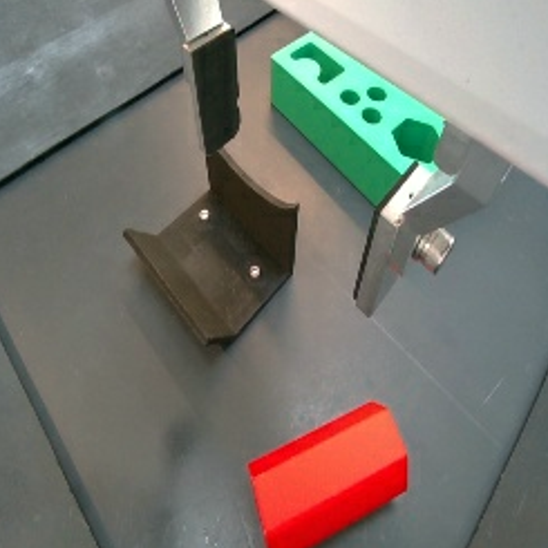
Q1. As seen in the photo, which lies farther from the camera: the spot at pixel 14,110 or the spot at pixel 314,356? Answer in a sentence.
A1. The spot at pixel 14,110 lies farther out.

Q2. Between the spot at pixel 215,446 and the spot at pixel 358,215, which is nearer the lens? Answer in a sentence.
A2. The spot at pixel 215,446 is in front.

Q3. Which one is closer up, the spot at pixel 213,298 or the spot at pixel 180,535? Answer in a sentence.
A3. I'd say the spot at pixel 180,535.

Q4. The spot at pixel 121,119 — depth? Tell me briefly.
A4. 441 millimeters or so.

Q5. dist the spot at pixel 314,356 to the spot at pixel 180,535? Tell me briefly.
A5. About 146 millimeters, straight-line.

Q6. Can you measure the spot at pixel 121,119 to the spot at pixel 358,215? Tell me briefly.
A6. Best guess: 310 millimeters.

Q7. Length of the straight line joining the spot at pixel 213,298 and the spot at pixel 14,110? Tell me briefly.
A7. 291 millimeters or so.

